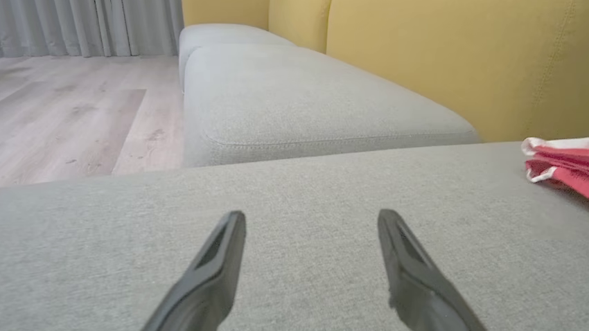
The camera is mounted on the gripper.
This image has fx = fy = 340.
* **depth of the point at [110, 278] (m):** 0.19
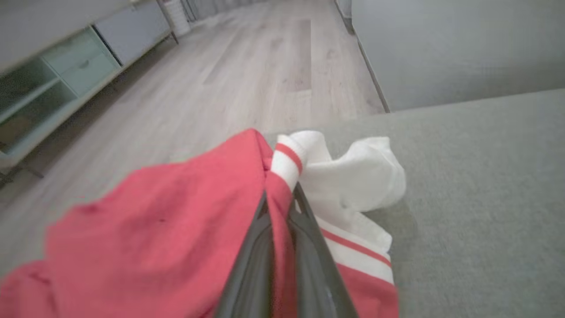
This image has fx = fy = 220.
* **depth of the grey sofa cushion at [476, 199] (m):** 0.17
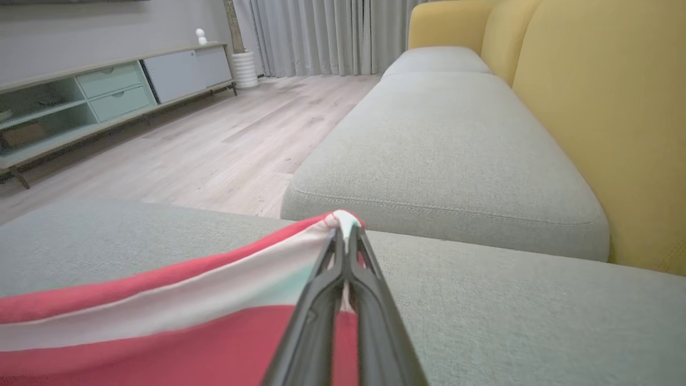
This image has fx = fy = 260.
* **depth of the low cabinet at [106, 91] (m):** 1.66
